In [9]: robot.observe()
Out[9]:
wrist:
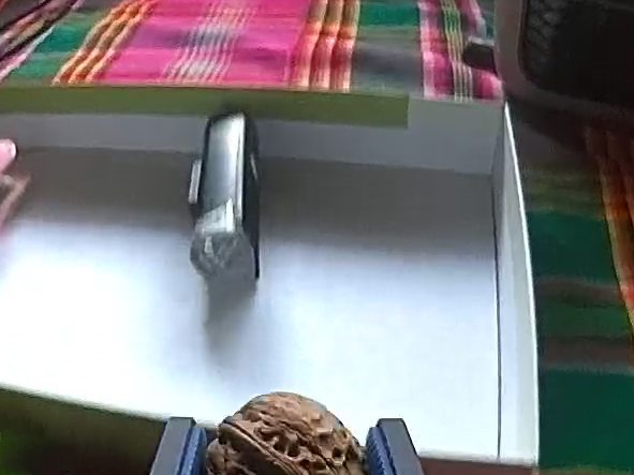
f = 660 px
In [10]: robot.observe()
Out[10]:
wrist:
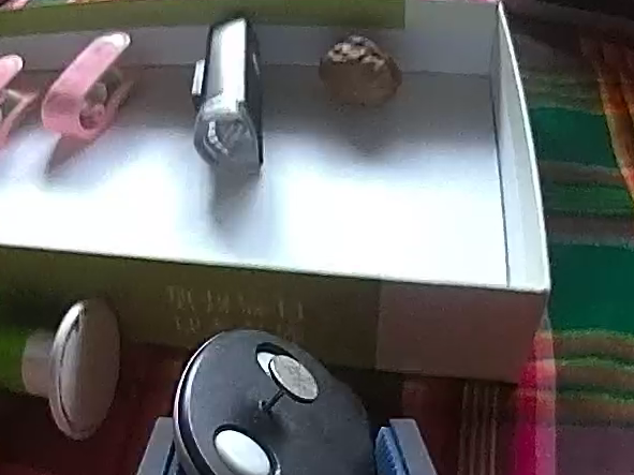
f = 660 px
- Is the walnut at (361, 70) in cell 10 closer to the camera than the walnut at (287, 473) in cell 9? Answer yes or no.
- No.
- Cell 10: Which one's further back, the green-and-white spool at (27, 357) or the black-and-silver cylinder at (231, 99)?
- The black-and-silver cylinder.
